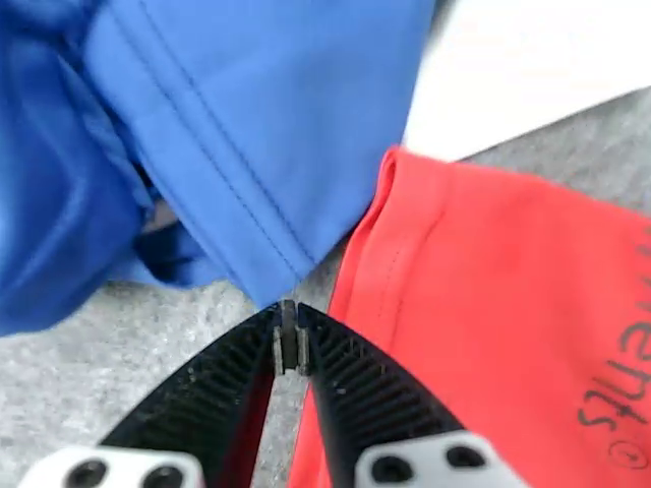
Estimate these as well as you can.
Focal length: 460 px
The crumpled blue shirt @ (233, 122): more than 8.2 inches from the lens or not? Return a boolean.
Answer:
False
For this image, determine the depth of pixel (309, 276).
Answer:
5.6 inches
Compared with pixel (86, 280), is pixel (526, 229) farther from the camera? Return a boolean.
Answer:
True
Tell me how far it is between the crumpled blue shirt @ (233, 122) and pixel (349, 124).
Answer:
1.2 inches
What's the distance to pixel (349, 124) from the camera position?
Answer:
4.5 inches
